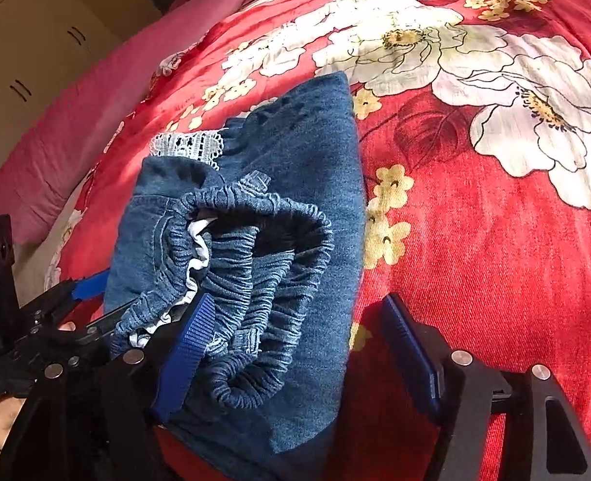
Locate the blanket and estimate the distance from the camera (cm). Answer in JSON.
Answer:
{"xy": [494, 242], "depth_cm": 10.1}

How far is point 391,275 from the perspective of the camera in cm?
12.0

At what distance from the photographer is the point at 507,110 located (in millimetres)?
119

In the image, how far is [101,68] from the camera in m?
0.559

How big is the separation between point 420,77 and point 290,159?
103mm

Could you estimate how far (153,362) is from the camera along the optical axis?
0.237 feet

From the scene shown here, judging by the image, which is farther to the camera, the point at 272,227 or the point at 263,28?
the point at 263,28

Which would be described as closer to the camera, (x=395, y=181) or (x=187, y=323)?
(x=187, y=323)

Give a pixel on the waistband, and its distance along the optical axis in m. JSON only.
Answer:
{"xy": [261, 272], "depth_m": 0.121}

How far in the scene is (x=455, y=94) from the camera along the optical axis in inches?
5.48

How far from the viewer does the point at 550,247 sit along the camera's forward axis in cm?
8.6

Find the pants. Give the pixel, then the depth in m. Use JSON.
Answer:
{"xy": [301, 175], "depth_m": 0.146}

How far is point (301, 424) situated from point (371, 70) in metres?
0.225

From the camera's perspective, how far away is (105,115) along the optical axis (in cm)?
57.8

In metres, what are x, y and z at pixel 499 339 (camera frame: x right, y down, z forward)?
(0.073, 0.037, 0.085)

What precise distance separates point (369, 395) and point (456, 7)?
32.5 centimetres

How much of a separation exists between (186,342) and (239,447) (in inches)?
2.48

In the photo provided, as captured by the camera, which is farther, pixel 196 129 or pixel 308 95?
pixel 196 129

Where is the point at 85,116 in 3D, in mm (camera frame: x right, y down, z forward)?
(-524, -296, 555)

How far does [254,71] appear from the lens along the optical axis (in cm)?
29.5
